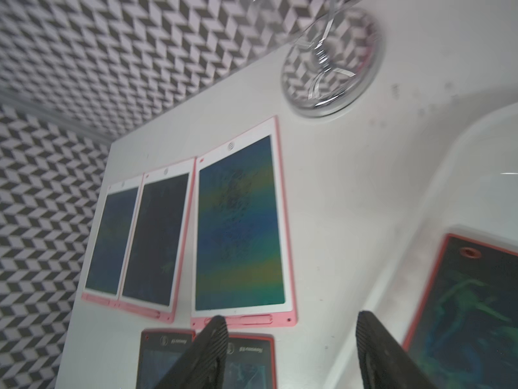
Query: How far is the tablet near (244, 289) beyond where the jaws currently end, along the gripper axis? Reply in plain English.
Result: 138 mm from the fingertips.
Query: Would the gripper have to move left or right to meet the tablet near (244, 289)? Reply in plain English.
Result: Pretty sure it's left.
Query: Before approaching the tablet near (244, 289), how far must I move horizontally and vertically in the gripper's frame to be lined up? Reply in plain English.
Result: Go 34 mm left and 133 mm down.
